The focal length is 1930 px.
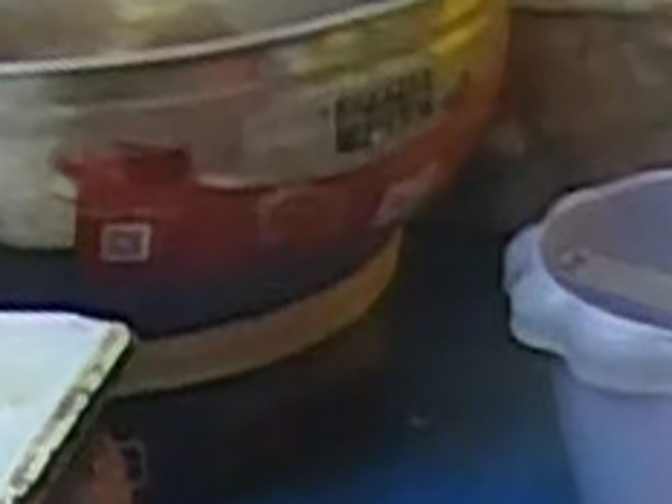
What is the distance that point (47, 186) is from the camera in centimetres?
58.6

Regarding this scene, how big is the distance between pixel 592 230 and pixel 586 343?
0.349 ft

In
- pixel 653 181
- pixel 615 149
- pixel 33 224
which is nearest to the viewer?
pixel 33 224

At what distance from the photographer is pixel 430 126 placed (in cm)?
65.8

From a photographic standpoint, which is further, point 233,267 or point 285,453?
point 285,453

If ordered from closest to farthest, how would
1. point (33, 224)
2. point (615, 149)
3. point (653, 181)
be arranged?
point (33, 224) < point (653, 181) < point (615, 149)

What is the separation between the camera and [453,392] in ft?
2.48

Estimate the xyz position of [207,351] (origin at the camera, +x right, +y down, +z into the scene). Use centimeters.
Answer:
(-4.5, 3.5, 68.1)

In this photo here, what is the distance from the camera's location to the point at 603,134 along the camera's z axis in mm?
931

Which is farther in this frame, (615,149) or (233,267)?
(615,149)

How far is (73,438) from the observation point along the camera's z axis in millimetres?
507

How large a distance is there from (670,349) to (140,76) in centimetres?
18.1

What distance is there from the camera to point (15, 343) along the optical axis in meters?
0.55

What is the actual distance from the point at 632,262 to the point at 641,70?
8.67 inches

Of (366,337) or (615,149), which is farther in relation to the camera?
(615,149)

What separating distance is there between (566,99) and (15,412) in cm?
48.0

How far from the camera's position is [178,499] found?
0.71 meters

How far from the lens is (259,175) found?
0.61 metres

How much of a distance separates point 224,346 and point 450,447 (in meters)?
0.12

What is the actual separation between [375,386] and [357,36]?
17.7 cm

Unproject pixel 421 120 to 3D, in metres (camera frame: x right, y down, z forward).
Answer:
(0.029, -0.044, 0.652)

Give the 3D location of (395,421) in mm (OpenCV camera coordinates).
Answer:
(23, 66, 751)

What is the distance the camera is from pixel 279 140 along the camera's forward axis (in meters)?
0.61
